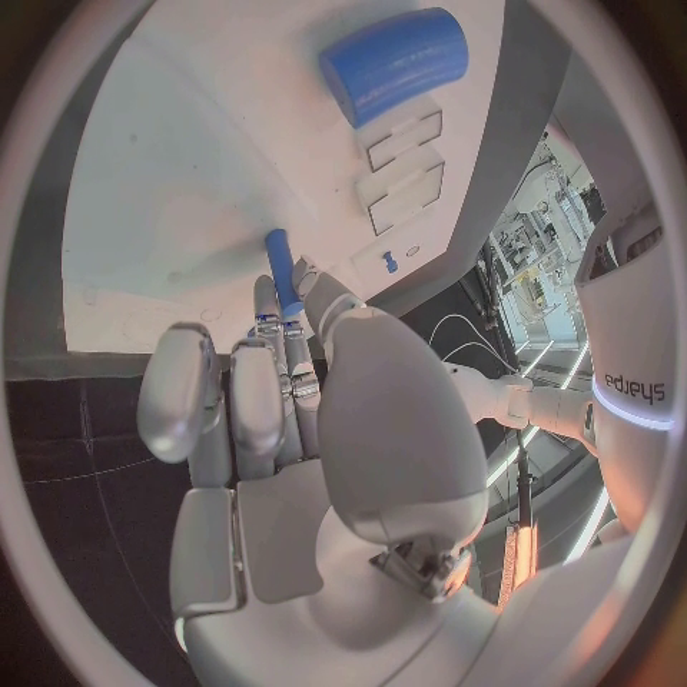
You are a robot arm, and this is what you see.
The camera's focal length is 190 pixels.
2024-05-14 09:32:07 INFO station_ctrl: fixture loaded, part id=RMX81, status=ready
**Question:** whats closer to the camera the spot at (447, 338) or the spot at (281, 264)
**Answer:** spot at (281, 264)

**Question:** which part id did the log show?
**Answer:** The log shows part id RMX81.

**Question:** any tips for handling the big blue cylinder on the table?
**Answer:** Wrap the fingers around its curved side and keep a steady grip so it doesn't roll away.

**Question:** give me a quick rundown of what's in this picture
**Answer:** A wrist view of a grey robotic hand holding a slim blue cylinder over a white table, with a larger blue cylinder, clear blocky pieces and a small blue piece nearby, and a white robot body on the right.

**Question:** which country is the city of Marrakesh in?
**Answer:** Marrakesh is in Morocco.

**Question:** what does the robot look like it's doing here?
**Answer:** It seems to be picking up or placing a slim blue cylinder on the white table with its fingers.

